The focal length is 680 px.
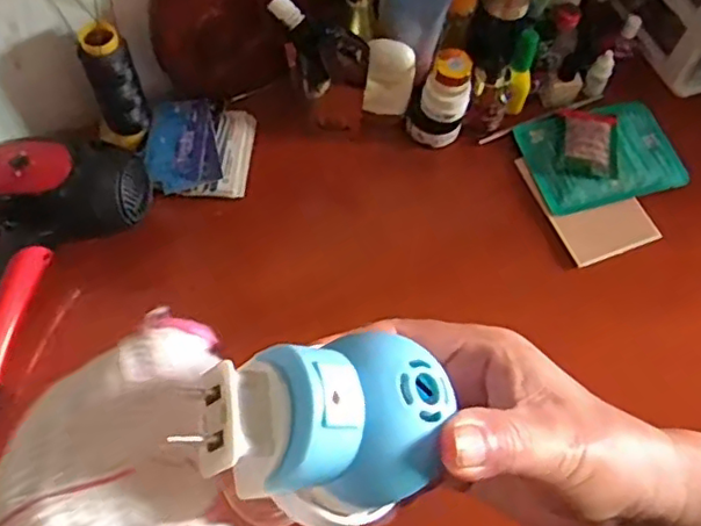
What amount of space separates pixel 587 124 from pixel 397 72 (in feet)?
0.660

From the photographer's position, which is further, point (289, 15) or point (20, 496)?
point (289, 15)

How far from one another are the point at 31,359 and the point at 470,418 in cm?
46.4

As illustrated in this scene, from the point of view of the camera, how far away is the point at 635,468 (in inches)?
9.50

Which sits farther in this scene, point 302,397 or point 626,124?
point 626,124

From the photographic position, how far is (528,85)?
2.124 ft

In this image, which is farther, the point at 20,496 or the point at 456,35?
the point at 456,35

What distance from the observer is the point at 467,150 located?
0.661 meters

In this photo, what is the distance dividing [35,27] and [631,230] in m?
0.542

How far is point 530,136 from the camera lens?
659mm

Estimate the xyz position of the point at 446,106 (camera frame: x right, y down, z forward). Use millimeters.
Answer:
(85, -139, 604)

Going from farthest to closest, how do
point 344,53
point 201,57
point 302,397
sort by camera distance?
1. point 201,57
2. point 344,53
3. point 302,397

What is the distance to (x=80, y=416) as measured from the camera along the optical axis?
0.652 ft

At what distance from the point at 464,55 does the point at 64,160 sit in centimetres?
34.1

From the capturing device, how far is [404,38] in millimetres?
601

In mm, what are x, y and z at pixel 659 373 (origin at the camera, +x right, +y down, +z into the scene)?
(287, 102, 628)

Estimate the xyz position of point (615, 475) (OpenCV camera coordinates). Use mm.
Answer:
(92, 74, 236)

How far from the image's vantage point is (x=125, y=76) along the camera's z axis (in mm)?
583

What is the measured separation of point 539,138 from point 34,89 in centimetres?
46.6

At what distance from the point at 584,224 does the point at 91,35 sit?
44.8 centimetres

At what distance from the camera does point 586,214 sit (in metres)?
0.614

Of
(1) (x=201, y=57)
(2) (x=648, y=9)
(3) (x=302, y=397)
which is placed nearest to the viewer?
(3) (x=302, y=397)

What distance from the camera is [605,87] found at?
2.241 ft
